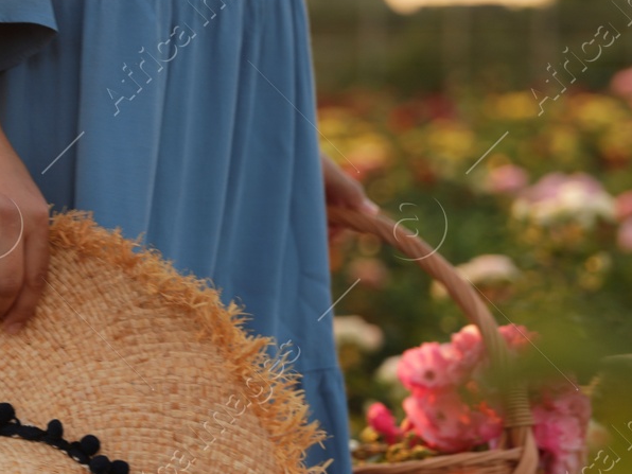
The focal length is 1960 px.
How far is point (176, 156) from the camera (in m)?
1.32
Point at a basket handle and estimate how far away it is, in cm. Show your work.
Location: (471, 311)
Opposite edges: (360, 209), (539, 460)
Apparent size = √((539 - 360)² + (460 - 209)²) = 308 px
Real size ≈ 22.4 cm
Distance from the camera = focal length · real size / apparent size = 1960 · 22.4 / 308 = 142.5 cm
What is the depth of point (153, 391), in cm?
122.2
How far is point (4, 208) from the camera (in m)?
1.20
